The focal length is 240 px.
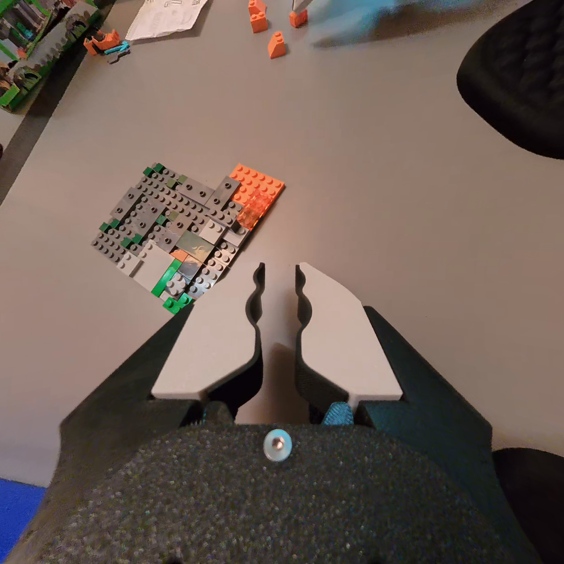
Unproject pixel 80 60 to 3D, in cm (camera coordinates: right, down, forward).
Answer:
(-26.7, -29.4, 31.4)

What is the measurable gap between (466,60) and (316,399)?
26.1 cm

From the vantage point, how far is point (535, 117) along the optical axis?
0.492 feet

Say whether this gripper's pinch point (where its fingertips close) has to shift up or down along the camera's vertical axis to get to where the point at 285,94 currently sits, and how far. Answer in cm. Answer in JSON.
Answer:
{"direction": "up", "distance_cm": 16.5}

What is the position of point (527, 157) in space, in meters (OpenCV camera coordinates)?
(0.165, -0.084, 0.159)

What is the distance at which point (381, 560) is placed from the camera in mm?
36

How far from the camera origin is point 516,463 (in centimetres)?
11.0

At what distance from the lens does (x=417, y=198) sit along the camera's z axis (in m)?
0.17

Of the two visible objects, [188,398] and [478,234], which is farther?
[478,234]

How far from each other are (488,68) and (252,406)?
28.1 cm

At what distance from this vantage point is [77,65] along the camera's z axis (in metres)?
0.31

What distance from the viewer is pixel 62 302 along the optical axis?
204mm

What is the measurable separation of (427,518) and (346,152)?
0.21m

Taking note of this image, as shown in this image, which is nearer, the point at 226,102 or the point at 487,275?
the point at 487,275

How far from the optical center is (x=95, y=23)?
1.103 feet

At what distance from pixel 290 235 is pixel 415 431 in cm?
14.4

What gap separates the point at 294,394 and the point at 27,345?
22.9cm

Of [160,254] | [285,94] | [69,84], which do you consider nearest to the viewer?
[160,254]

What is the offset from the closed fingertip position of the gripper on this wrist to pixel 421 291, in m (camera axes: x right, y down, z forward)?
(0.089, 0.015, 0.006)

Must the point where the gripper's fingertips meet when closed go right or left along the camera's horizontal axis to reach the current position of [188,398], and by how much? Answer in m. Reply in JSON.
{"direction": "left", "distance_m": 0.023}

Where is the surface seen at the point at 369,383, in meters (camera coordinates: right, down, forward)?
(0.024, 0.028, 0.066)

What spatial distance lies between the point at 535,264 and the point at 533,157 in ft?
0.25

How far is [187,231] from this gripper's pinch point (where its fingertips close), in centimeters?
9.5

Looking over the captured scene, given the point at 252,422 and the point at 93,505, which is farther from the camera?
the point at 252,422

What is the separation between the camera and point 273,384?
5.96 inches

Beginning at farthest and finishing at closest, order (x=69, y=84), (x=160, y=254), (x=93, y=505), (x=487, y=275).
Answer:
(x=69, y=84) → (x=160, y=254) → (x=487, y=275) → (x=93, y=505)

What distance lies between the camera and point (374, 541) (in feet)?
0.12
